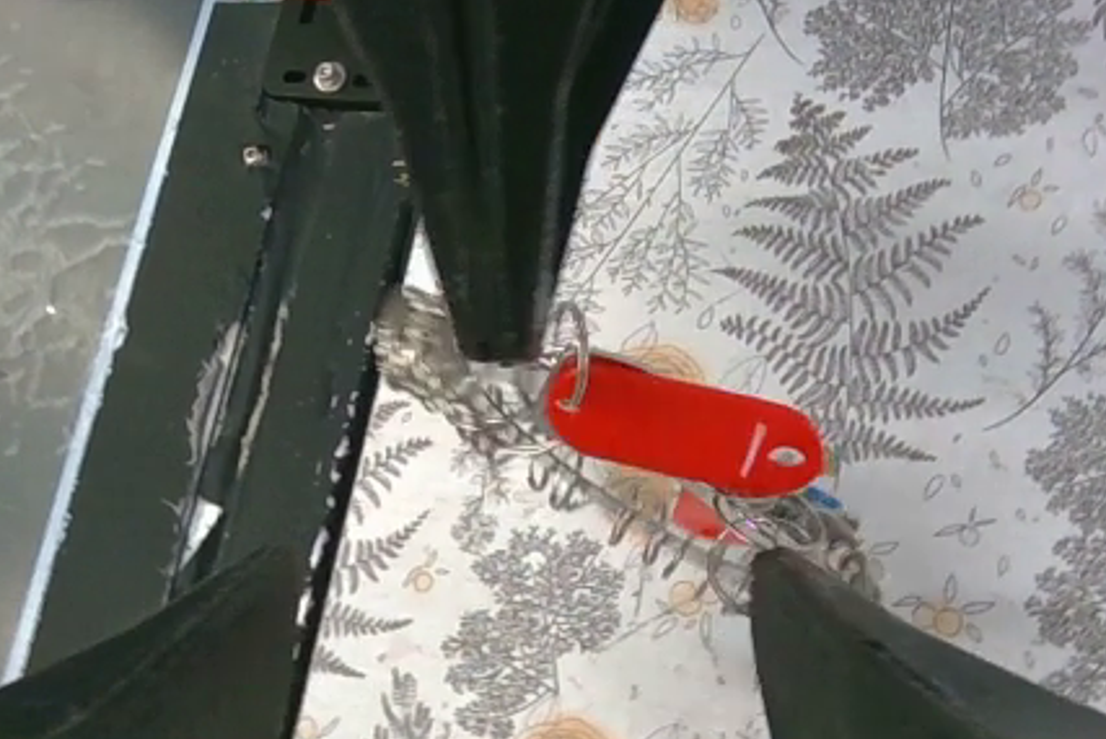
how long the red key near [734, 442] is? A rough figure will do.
2 inches
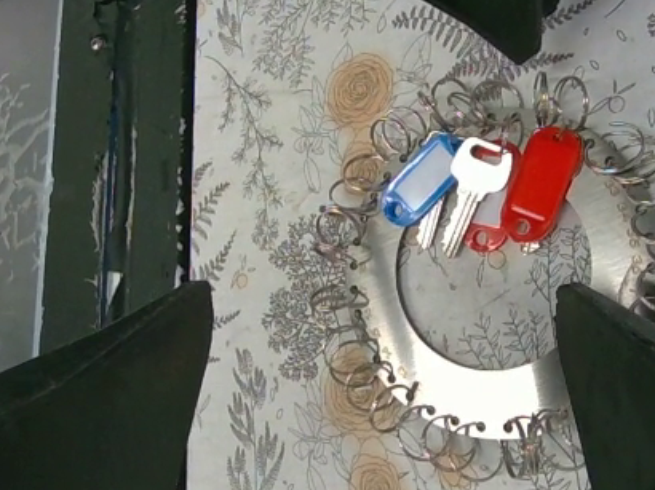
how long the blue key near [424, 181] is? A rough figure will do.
2 inches
